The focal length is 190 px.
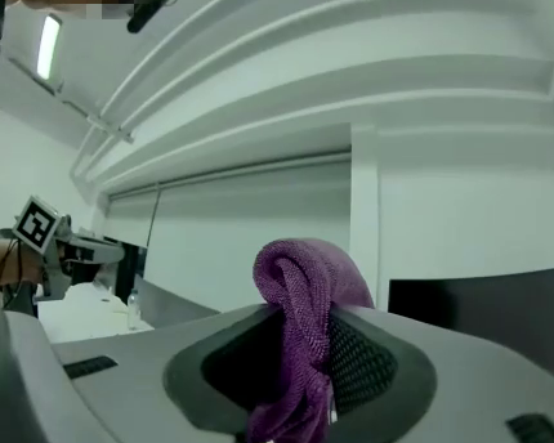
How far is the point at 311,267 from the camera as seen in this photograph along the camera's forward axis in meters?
0.10

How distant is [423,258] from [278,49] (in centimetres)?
120.2

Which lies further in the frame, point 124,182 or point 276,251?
point 124,182

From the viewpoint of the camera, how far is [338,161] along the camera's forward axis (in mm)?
885

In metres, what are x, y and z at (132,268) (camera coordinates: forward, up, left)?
(1.697, -0.470, 1.413)

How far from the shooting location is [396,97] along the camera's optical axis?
61.4 cm

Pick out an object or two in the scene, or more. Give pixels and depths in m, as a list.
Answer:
- purple cloth (302, 308): 0.097 m

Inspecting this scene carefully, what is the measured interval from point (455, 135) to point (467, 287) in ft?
1.84

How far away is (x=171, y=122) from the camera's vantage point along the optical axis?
1.25 m

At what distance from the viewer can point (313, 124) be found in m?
0.77

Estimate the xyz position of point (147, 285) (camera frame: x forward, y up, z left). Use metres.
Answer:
(1.028, -0.374, 0.753)

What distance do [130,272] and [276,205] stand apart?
66.28 inches

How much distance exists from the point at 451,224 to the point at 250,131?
965mm

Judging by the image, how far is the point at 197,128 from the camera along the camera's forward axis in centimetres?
117.2

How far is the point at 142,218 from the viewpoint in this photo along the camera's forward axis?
1.79m

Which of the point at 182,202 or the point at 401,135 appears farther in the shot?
the point at 182,202

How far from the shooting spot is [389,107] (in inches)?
24.51

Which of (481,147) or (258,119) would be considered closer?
(481,147)
